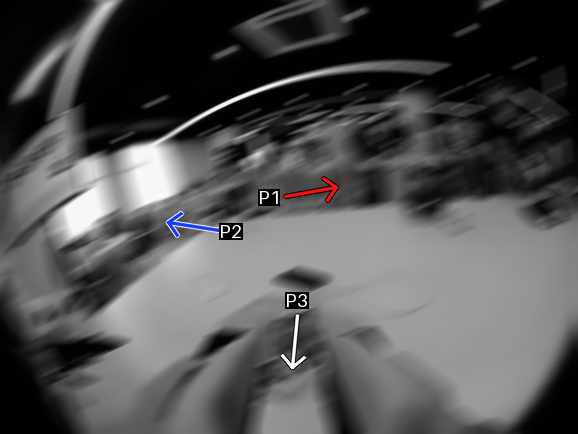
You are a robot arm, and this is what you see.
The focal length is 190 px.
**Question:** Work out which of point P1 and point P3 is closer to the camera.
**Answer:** point P3

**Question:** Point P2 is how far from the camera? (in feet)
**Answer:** 12.4

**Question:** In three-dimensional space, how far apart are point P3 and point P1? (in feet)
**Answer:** 7.1

